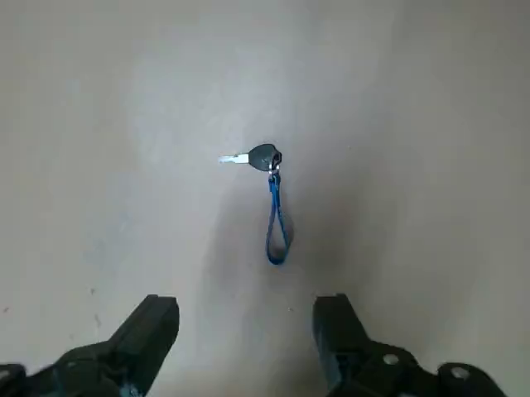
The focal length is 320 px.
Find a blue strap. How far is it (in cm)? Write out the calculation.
Position in the image: (275, 179)
Opposite edges: (278, 173), (278, 265)
Size in the image = 265 - 173 = 92 px
Actual size ≈ 10.0 cm
Distance = focal length × actual size / size in the image = 320 × 10.0 / 92 = 34.8 cm
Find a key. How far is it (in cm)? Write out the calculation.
Position in the image: (263, 157)
Opposite edges: (219, 157), (281, 157)
Size in the image = 281 - 219 = 62 px
Actual size ≈ 6.4 cm
Distance = focal length × actual size / size in the image = 320 × 6.4 / 62 = 33.0 cm
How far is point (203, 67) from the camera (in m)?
0.320
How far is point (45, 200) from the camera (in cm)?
34.2
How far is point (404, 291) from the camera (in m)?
0.355
